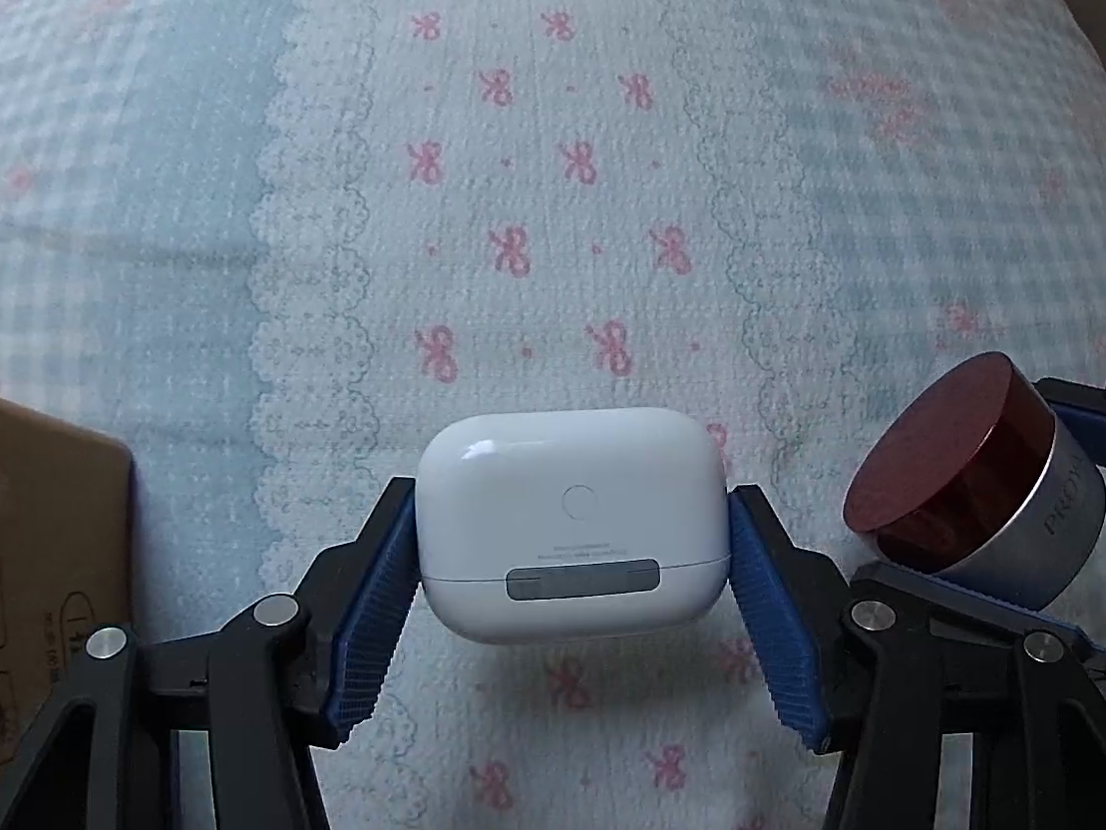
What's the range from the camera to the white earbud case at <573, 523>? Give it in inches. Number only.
4.0

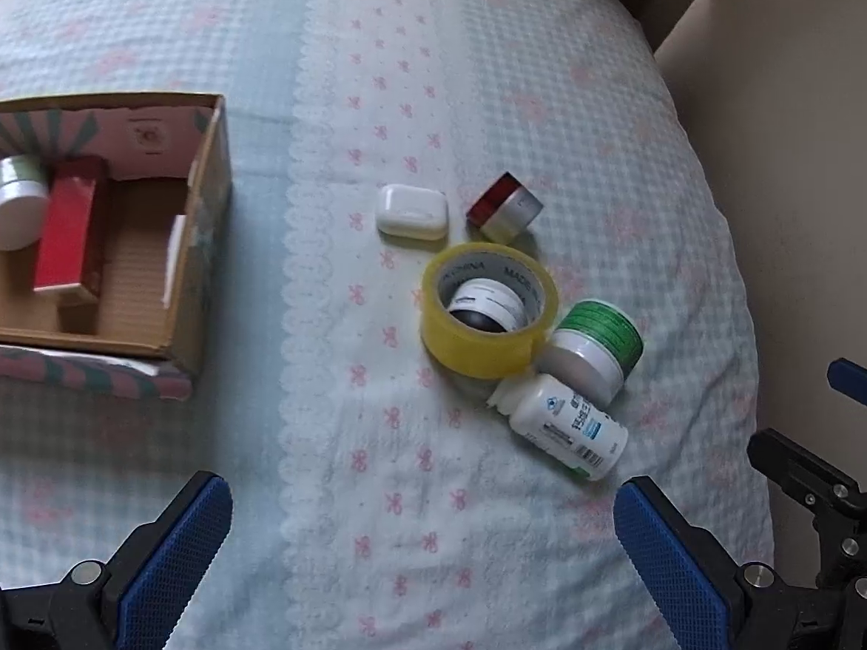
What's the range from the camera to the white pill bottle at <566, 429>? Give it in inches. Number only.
12.2

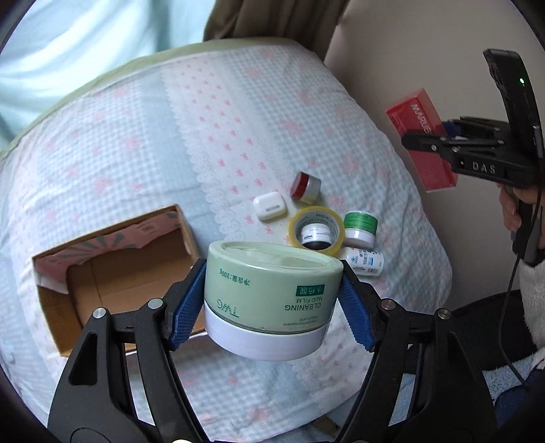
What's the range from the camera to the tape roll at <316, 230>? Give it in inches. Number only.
14.1

